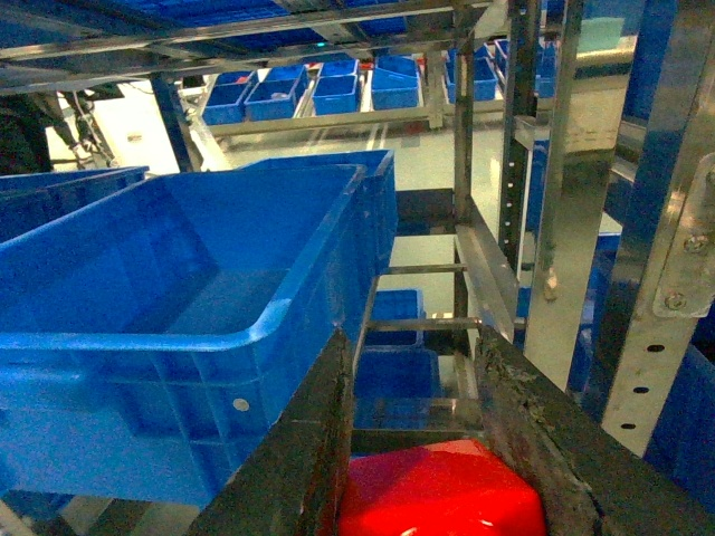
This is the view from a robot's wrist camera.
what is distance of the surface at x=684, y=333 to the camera 35.8 centimeters
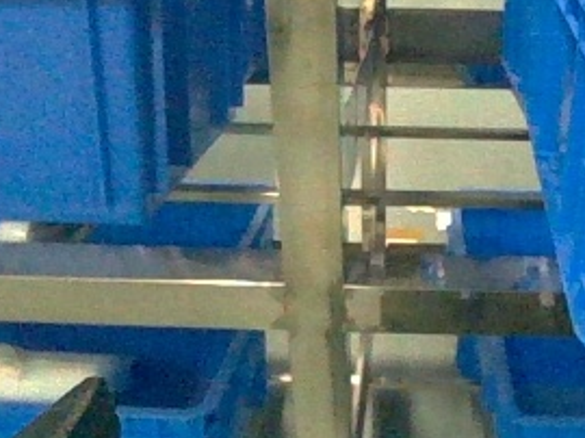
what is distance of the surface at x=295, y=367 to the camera 60.6 centimeters
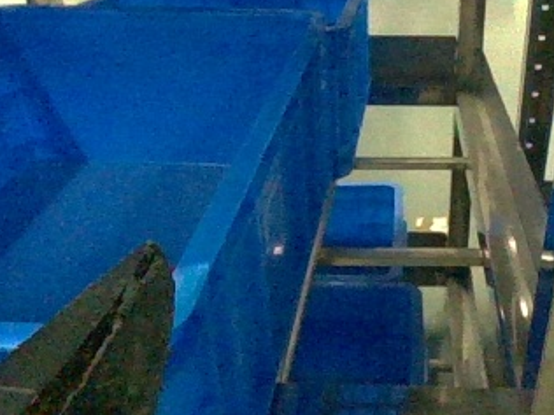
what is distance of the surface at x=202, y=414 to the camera 34.3 centimeters
